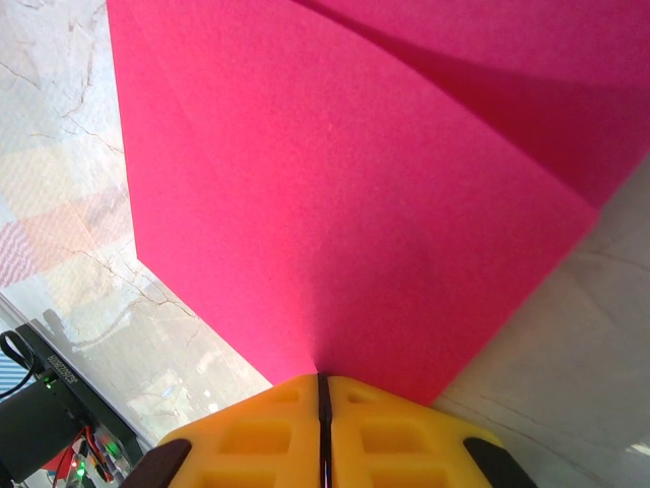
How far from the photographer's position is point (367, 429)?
0.222ft

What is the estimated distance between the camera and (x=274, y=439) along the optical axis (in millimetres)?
70

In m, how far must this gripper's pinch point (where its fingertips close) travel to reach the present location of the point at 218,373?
0.054

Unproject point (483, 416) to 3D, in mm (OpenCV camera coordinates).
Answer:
(28, 29, 68)

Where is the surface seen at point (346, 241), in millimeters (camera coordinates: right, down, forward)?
(4, -1, 67)

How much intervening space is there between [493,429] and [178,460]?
0.051 meters

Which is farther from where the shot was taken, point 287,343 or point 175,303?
point 175,303

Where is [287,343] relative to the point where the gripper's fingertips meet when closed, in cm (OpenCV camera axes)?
(-0.9, -1.2, 0.1)

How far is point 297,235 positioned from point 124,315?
129 mm

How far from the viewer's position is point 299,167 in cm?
6.6

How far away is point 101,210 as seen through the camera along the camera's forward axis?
0.134 m

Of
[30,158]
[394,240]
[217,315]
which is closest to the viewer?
[394,240]

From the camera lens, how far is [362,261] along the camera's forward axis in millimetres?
67

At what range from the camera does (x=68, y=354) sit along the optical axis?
31.2 cm

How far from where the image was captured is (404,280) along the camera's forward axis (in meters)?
0.063

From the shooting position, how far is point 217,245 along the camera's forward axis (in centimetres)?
9.4

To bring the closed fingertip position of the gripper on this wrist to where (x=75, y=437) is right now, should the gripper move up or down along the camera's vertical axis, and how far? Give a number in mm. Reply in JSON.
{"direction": "down", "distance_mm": 124}

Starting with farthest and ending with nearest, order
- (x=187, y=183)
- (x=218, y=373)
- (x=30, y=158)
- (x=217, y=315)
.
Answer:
(x=30, y=158) → (x=218, y=373) → (x=217, y=315) → (x=187, y=183)

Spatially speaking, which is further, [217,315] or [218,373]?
[218,373]

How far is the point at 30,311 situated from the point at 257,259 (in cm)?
34.5

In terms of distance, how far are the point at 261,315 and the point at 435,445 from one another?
1.94 inches

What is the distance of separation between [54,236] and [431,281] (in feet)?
0.617

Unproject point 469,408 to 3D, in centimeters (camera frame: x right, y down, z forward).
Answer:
(2.6, 2.8, 6.9)

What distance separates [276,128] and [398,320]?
0.038m

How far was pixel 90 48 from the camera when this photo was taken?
0.306 ft

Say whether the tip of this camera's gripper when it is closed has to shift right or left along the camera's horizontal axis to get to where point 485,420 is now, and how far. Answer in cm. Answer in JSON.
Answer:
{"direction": "right", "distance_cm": 2.7}

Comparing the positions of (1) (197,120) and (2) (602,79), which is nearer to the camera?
(2) (602,79)
